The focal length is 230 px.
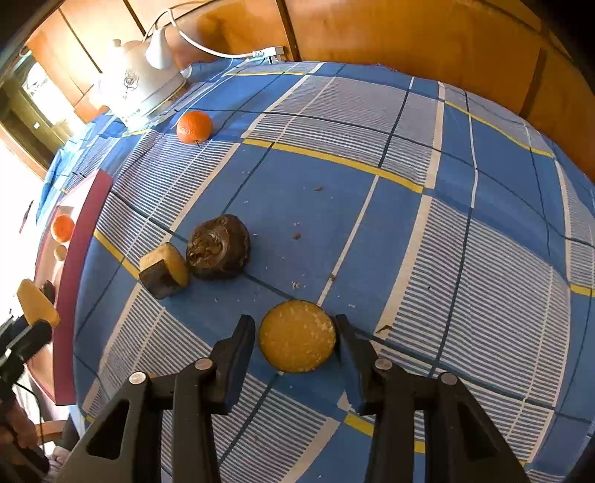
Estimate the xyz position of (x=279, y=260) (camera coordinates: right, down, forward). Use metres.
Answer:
(-0.008, 0.001, 0.144)

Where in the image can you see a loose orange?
(193, 127)

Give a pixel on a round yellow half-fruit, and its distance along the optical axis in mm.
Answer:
(296, 336), 98 mm

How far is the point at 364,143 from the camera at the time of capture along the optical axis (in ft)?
0.54

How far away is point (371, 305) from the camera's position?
0.399ft

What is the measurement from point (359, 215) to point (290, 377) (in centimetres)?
10.8

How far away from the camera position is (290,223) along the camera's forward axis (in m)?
0.15

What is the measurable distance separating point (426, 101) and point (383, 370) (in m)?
0.26

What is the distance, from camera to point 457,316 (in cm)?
10.7

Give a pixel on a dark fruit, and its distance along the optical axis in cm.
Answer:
(218, 246), 12.9 cm

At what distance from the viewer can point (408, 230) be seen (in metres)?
0.13

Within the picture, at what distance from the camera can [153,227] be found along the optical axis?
0.582 feet

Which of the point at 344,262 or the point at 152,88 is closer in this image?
the point at 344,262

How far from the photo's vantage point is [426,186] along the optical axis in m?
0.14

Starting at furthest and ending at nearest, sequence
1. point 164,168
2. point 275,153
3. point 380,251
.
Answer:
1. point 164,168
2. point 275,153
3. point 380,251

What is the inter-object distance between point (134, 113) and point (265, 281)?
0.39 metres

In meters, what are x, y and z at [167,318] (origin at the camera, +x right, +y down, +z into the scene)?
(-0.089, 0.042, 0.141)

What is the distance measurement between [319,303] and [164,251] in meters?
0.10

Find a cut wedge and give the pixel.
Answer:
(163, 270)

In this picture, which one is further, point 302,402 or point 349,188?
point 349,188

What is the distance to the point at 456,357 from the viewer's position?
9.7cm
